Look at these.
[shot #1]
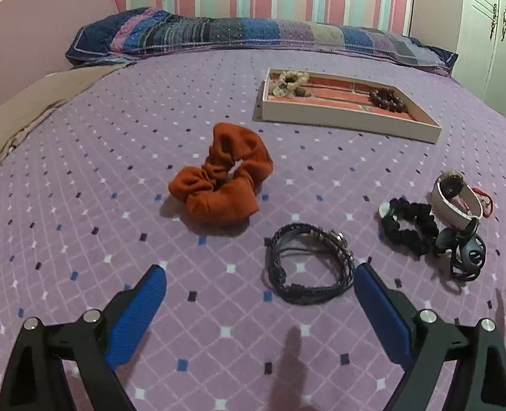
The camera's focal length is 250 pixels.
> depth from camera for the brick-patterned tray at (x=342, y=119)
35.7 centimeters.
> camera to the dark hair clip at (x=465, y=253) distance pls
14.6 centimeters.
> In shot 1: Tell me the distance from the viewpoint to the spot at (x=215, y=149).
21.5 centimeters.
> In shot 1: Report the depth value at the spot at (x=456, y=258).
15.8 centimeters.
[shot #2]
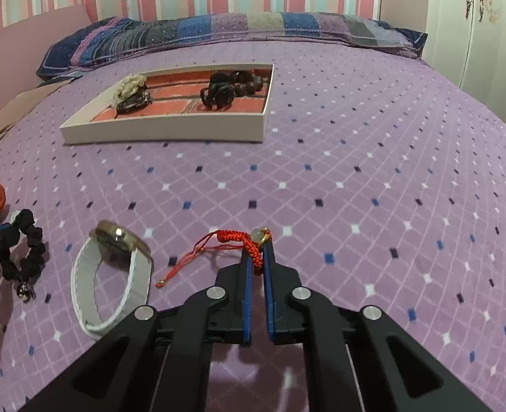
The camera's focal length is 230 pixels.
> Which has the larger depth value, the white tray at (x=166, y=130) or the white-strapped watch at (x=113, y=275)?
The white tray.
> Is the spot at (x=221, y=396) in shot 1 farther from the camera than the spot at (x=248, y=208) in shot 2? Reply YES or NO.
NO.
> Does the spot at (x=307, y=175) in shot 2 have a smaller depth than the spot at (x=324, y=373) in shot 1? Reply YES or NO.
NO.
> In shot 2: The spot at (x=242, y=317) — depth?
7.3 centimeters.
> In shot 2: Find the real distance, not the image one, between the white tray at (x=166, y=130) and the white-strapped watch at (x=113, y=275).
17.9 centimeters.
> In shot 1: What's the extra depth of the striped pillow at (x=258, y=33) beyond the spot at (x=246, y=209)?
74.1 centimeters.
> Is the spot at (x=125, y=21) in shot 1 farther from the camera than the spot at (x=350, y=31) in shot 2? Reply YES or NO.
YES.
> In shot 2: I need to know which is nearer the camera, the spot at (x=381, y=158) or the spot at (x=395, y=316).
The spot at (x=395, y=316).
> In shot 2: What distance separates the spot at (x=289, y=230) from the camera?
16.6 centimeters.
